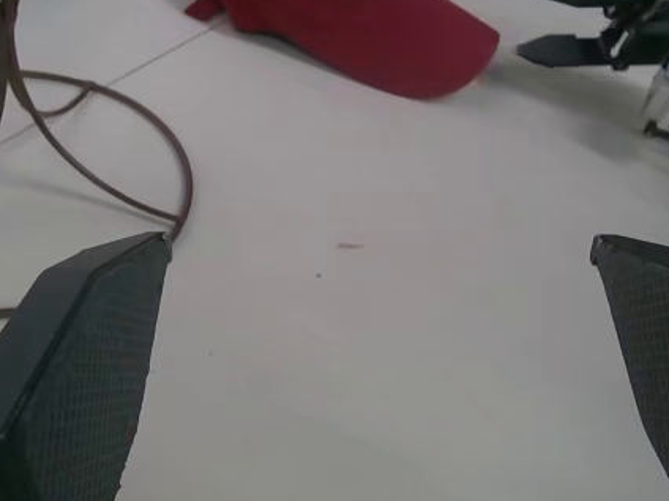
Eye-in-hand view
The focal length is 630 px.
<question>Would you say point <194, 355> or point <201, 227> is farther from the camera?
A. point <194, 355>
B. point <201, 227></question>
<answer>B</answer>
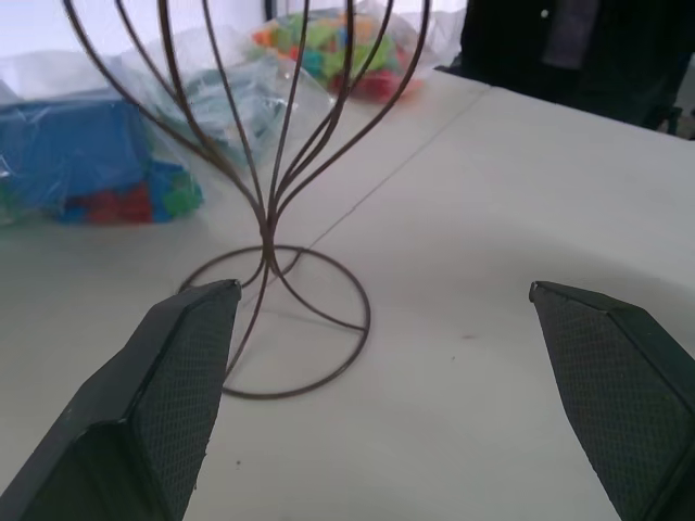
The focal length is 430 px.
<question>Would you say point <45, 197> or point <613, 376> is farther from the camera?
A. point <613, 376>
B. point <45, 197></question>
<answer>B</answer>
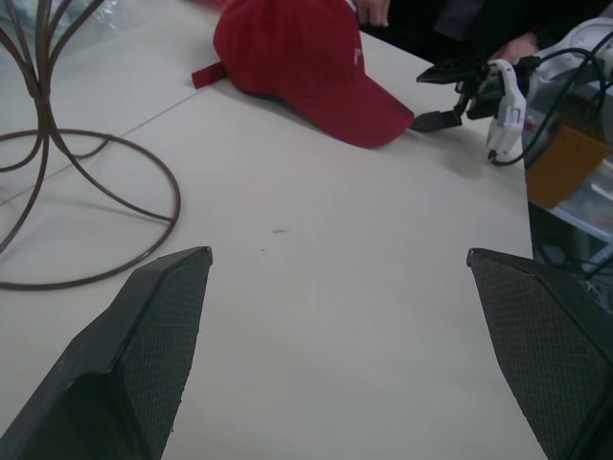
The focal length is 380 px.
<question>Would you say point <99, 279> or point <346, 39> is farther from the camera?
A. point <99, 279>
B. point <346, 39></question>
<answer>B</answer>
